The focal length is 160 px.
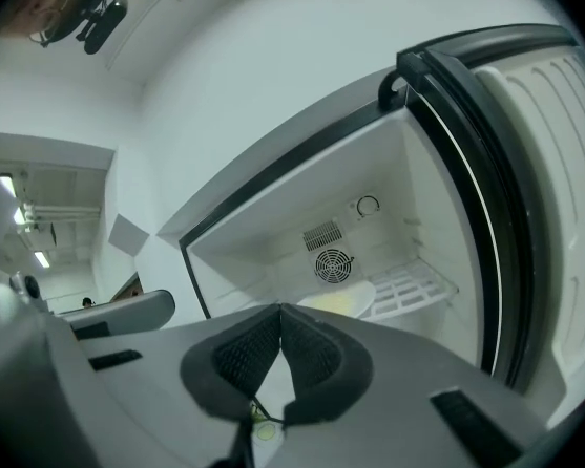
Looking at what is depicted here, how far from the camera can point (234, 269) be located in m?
0.330

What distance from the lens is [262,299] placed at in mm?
359

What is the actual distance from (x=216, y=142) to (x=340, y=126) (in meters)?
0.505

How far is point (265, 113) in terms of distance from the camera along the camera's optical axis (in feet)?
1.313

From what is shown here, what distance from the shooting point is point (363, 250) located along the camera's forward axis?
12.72 inches

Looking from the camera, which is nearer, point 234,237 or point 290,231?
point 234,237

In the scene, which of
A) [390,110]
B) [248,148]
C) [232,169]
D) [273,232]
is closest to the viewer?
[390,110]

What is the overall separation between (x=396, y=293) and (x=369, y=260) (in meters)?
0.127

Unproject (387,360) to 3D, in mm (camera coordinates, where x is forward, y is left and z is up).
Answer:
(46, -36, -47)

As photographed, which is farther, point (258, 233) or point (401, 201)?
point (258, 233)

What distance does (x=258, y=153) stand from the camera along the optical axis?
0.485 m

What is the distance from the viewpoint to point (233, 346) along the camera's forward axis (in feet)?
0.190

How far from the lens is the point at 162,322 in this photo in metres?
0.087

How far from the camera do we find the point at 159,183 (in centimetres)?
61.4

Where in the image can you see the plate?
(343, 299)

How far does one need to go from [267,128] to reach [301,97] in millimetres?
135

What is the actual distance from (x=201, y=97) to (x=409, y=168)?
81.1 centimetres

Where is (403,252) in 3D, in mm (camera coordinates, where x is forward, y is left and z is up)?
(290, -228, -38)
